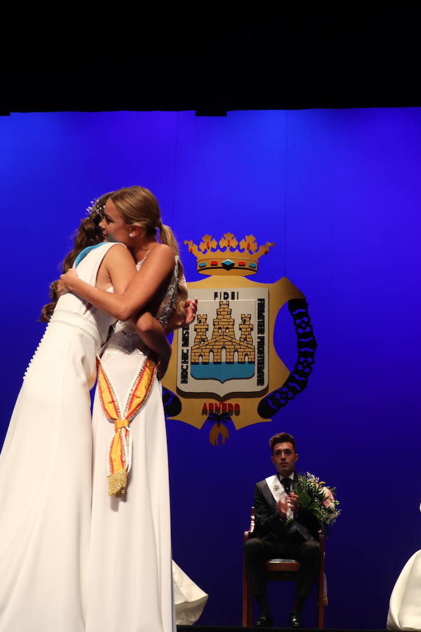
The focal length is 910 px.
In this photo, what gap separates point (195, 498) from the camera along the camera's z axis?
22.2 feet

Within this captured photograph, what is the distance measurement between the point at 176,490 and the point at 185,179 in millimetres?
2401

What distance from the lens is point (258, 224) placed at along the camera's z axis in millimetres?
7089

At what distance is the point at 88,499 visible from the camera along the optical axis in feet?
9.25

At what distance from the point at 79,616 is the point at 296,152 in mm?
5045

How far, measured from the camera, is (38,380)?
9.46 ft

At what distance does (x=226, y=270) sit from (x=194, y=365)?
0.78 meters

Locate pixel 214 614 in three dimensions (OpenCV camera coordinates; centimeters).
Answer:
(3, 214, 656)

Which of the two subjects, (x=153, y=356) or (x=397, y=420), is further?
(x=397, y=420)

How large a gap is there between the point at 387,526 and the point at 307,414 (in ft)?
3.23

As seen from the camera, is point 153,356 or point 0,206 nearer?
point 153,356

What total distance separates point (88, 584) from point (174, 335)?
4.44 metres

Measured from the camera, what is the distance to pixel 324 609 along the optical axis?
6138 mm

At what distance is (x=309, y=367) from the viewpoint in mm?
6833

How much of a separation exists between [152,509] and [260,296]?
4.25 meters

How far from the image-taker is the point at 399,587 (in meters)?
5.41

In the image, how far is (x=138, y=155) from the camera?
728cm

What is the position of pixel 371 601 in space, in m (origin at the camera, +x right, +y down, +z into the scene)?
(1.14, 2.02, 6.45)

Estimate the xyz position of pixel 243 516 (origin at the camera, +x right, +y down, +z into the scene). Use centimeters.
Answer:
(24, 147, 670)

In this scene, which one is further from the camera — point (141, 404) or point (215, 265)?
point (215, 265)

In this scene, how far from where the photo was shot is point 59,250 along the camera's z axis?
7.22 m
